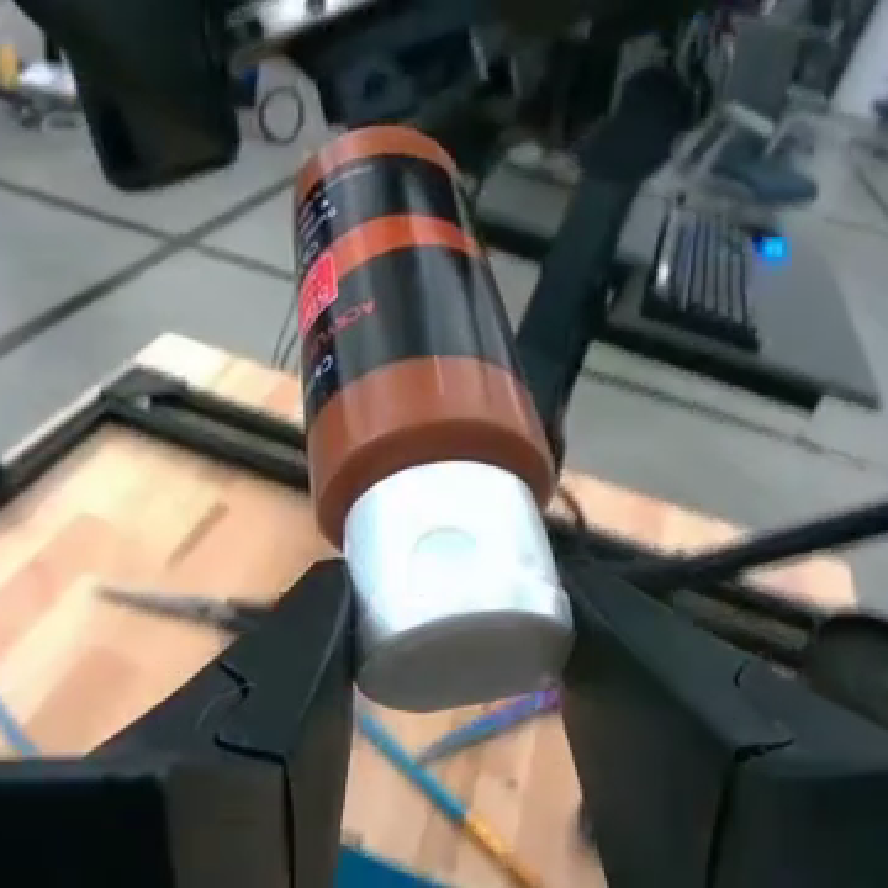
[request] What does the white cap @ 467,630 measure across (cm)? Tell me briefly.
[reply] Measured across, the white cap @ 467,630 comes to 2.5 centimeters.
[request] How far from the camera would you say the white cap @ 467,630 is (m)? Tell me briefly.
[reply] From the viewpoint of this photo, the white cap @ 467,630 is 0.091 meters away.
